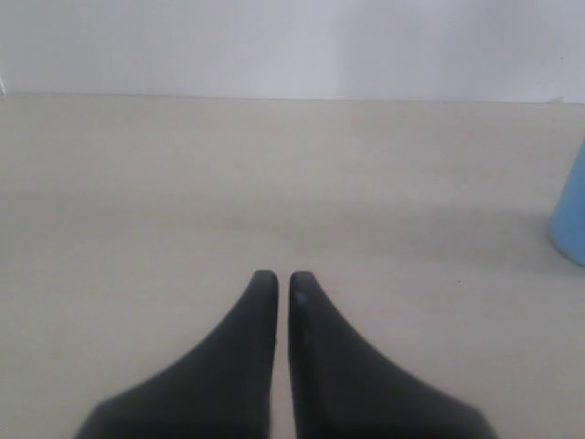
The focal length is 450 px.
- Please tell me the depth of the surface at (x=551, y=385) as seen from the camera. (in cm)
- 27.6 centimeters.
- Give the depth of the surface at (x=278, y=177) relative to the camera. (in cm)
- 47.7 centimeters.
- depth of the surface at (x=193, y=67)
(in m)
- 0.633 meters.
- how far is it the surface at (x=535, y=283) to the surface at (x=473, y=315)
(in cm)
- 6.5 centimeters.
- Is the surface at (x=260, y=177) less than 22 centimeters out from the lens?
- No.
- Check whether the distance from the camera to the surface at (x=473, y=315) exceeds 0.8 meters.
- No.
